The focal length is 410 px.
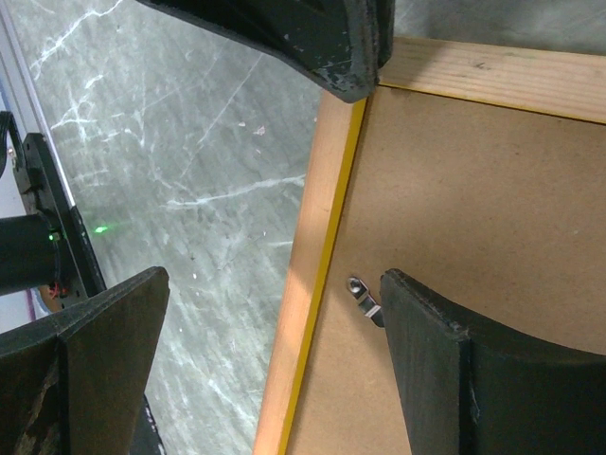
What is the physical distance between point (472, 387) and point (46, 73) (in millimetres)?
392

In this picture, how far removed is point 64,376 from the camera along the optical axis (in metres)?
0.080

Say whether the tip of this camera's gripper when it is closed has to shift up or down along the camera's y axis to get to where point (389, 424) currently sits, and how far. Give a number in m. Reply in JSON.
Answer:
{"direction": "down", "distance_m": 0.061}

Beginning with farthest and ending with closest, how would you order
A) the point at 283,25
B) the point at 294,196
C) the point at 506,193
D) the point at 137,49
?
the point at 137,49
the point at 294,196
the point at 506,193
the point at 283,25

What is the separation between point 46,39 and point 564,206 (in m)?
0.382

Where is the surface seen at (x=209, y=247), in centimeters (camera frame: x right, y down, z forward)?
(-5.4, 1.2, 23.7)

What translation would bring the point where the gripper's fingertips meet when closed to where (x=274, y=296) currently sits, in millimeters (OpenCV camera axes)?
(-4, 17, 62)

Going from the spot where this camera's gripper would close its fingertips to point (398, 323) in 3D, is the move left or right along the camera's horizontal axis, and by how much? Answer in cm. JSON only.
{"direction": "right", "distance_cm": 3.9}

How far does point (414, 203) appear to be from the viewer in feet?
0.477

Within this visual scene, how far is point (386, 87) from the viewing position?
14.4 centimetres

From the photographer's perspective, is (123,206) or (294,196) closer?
(294,196)

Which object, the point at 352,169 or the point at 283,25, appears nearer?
the point at 283,25

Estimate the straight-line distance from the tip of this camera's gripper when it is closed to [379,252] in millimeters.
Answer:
41

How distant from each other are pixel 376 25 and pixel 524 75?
0.043m

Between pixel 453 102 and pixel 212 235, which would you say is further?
pixel 212 235

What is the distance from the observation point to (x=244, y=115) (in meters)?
0.203

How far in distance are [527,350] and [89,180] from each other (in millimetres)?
325

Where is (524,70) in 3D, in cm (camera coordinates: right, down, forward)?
(6.0, -4.2, 11.2)

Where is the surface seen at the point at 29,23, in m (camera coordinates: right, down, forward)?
(-0.236, -0.176, 0.342)

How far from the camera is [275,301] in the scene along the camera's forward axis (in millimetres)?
211

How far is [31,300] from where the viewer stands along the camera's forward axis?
42.6cm

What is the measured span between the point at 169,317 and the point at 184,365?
0.034 metres

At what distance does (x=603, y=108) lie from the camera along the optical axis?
10.3 cm

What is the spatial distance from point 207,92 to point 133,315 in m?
0.141

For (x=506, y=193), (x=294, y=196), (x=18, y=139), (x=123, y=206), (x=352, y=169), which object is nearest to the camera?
(x=506, y=193)

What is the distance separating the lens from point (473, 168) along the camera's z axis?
5.19 inches

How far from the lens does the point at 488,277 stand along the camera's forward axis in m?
0.134
